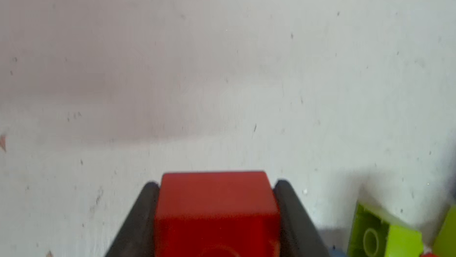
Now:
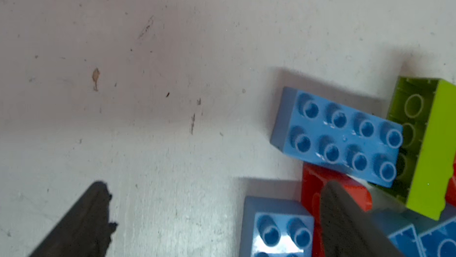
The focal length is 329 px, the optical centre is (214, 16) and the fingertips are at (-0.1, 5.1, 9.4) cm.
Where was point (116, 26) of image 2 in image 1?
[65, 202]
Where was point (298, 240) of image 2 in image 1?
out of view
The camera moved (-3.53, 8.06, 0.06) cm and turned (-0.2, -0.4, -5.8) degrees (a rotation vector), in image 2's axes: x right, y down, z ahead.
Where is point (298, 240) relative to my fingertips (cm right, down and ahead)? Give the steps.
In image 1: out of view, so can't triangulate
Estimated depth ≈ 16.2 cm
Right of the camera ≈ 4.2 cm
Down from the camera ≈ 10.4 cm
Offset = (right, down, depth) - fingertips = (4.2, 10.4, 16.2) - (-0.1, 5.1, 9.4) = (4.3, 5.3, 6.8) cm
Would the fingertips close on that exact spot? no
